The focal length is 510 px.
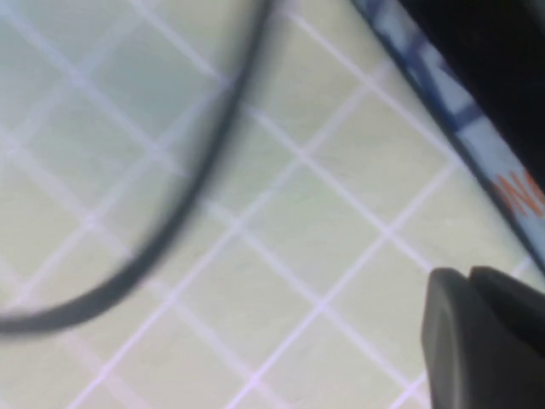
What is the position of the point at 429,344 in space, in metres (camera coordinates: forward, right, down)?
(0.119, 0.036, 0.030)

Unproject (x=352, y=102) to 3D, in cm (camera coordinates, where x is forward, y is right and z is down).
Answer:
(21.5, 3.4, -4.7)

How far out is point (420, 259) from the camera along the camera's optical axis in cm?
20.9

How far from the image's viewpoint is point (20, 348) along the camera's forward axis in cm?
22.0

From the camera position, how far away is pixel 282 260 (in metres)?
0.213

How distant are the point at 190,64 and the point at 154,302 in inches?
4.01

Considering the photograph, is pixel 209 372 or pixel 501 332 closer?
pixel 501 332

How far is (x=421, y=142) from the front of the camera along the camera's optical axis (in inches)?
8.34

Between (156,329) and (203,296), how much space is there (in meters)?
0.024

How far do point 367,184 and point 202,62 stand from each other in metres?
0.087

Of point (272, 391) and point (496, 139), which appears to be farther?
point (272, 391)

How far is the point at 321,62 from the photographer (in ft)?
0.712

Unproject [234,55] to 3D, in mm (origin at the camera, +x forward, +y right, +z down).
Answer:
(220, -15, -68)

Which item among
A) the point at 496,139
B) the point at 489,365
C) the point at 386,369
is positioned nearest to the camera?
the point at 489,365

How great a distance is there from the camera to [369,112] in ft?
0.703

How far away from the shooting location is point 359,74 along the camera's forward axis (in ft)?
0.707

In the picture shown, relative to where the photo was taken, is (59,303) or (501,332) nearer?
(501,332)

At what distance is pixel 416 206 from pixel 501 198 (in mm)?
32

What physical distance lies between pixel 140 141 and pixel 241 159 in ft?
0.145

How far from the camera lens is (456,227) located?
0.686 feet

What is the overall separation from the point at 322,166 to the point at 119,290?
99mm

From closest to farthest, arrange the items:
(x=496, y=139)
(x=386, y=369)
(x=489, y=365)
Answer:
1. (x=489, y=365)
2. (x=496, y=139)
3. (x=386, y=369)

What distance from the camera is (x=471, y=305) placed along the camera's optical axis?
9.7 cm
